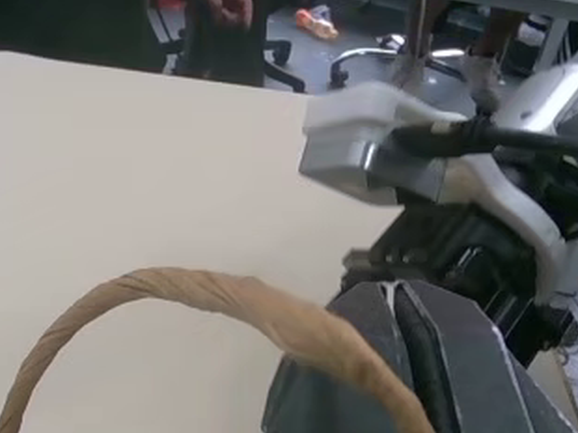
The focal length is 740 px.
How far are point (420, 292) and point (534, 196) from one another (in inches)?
8.69

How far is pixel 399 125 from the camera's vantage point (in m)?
0.267

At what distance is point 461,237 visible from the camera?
27.1 centimetres

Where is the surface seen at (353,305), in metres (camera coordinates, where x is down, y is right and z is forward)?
(0.010, 0.007, 0.082)

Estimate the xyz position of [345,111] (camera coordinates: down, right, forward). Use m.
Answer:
(-0.038, 0.021, 0.271)

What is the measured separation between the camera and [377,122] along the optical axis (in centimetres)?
26.5

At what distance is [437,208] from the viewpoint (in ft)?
0.925

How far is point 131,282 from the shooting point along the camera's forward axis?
83mm

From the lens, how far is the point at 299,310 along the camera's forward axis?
66 mm

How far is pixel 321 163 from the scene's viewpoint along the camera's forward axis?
0.893 feet

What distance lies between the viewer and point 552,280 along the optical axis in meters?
0.281

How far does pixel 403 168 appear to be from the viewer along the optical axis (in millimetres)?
268

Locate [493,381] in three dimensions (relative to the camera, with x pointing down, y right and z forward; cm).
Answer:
(1.6, 1.9, 6.9)
